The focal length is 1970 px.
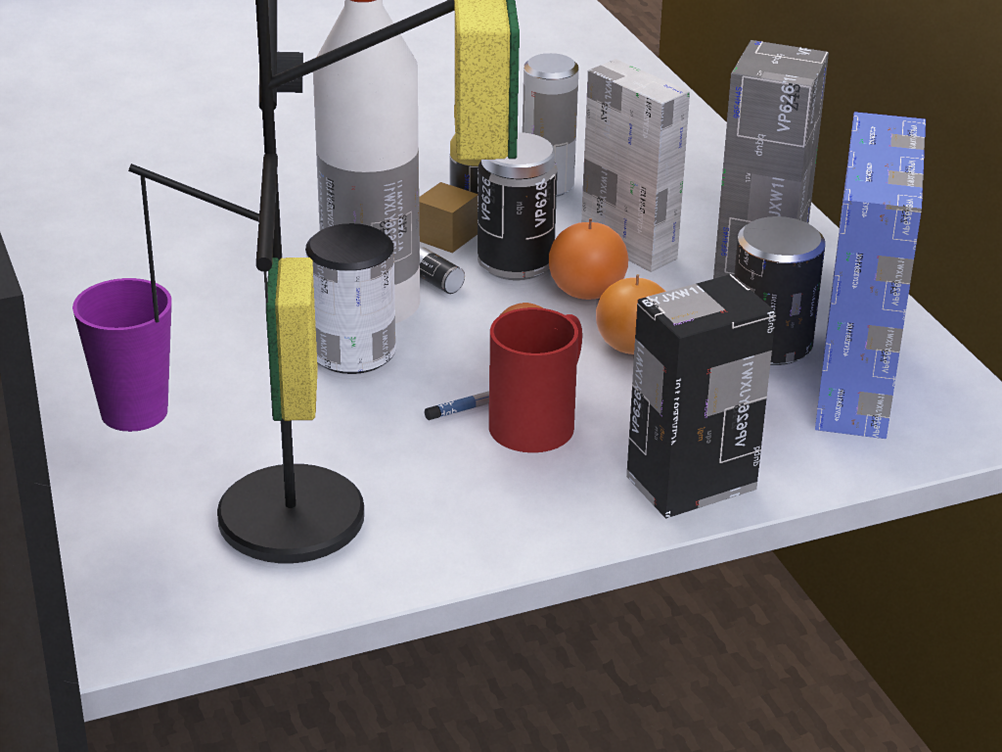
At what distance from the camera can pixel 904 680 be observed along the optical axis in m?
2.486

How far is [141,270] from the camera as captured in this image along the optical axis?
5.977 feet

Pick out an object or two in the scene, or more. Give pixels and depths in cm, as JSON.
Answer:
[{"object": "mug", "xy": [533, 380], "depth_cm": 155.6}, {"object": "sponge", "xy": [292, 339], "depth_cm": 124.3}]

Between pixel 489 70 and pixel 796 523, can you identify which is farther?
pixel 796 523

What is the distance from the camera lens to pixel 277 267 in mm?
1265

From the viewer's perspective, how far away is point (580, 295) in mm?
1769

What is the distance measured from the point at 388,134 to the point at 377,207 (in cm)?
6.8

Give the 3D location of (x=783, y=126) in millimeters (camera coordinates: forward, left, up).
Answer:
(1716, -245, 217)

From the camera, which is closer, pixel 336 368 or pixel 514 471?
pixel 514 471

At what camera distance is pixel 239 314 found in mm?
1762

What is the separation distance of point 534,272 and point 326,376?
24.0 cm

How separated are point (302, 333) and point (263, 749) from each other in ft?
4.298

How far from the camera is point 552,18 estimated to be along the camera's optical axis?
230.5 centimetres

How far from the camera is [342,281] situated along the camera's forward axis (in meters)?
1.630

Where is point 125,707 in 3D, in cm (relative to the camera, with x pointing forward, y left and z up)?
(138.1, 26.3, -23.2)

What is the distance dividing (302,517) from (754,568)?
4.448ft

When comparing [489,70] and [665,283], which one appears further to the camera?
[665,283]

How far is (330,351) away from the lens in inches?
65.87
